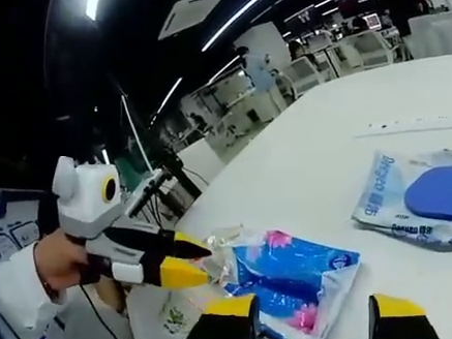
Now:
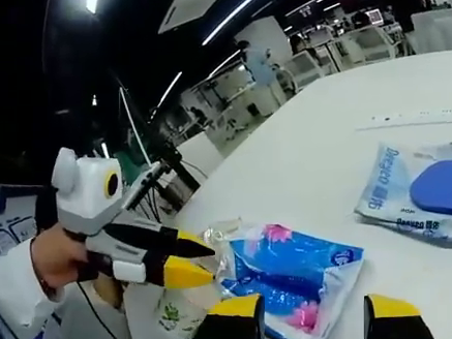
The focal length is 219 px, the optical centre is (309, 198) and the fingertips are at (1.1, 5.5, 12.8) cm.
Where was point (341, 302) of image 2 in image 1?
[339, 304]
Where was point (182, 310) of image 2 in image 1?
[186, 313]
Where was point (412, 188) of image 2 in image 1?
[406, 195]
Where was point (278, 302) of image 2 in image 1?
[279, 304]
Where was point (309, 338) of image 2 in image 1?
[309, 338]
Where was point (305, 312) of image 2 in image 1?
[305, 314]
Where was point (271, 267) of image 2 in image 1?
[271, 271]
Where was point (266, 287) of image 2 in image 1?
[267, 291]
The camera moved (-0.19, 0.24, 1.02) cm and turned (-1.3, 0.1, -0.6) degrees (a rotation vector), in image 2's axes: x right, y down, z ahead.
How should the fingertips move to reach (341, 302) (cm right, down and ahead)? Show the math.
In image 1: (339, 304)
Lens distortion: too large to triangulate
Depth ≈ 16.0 cm
Right of the camera ≈ 2.6 cm
Down from the camera ≈ 8.3 cm
From the fingertips = (right, down, depth) - fingertips = (2.6, 8.3, 16.0) - (1.1, 5.5, 12.8) = (1.5, 2.8, 3.2) cm
Between the fingers? no
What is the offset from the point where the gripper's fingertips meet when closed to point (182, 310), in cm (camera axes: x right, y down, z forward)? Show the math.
In image 1: (186, 313)
Lens distortion: too large to triangulate
Depth ≈ 18.9 cm
Right of the camera ≈ -14.0 cm
Down from the camera ≈ 12.4 cm
From the fingertips = (right, down, depth) - fingertips = (-14.0, 12.4, 18.9) - (1.1, 5.5, 12.8) = (-15.1, 6.9, 6.1) cm
Between the fingers? no
